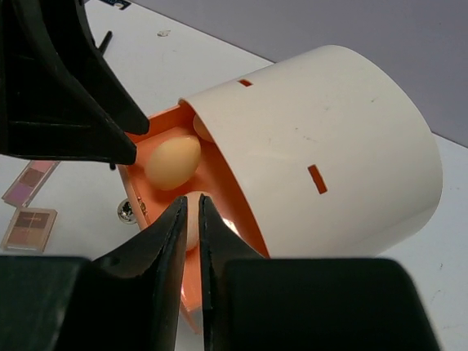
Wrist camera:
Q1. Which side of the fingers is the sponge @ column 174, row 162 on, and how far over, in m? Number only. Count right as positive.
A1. -0.024

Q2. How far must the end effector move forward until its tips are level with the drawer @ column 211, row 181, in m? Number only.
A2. 0.107

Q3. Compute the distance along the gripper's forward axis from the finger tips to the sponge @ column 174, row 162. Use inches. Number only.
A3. 4.1

